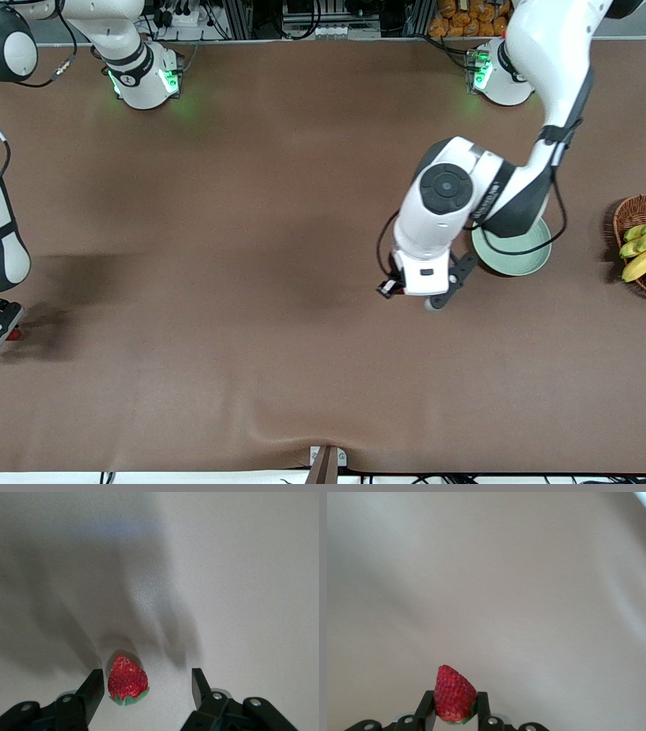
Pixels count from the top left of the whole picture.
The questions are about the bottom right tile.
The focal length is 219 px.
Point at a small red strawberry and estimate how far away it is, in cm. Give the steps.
Location: (453, 694)
Endpoints: (455, 670), (455, 723)
Apparent size = 723 - 670 = 53 px
True size: about 3.6 cm
Depth = focal length * true size / apparent size = 219 * 3.6 / 53 = 14.9 cm
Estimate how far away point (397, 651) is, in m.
0.335
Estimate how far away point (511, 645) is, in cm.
34.7
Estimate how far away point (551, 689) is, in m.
0.362
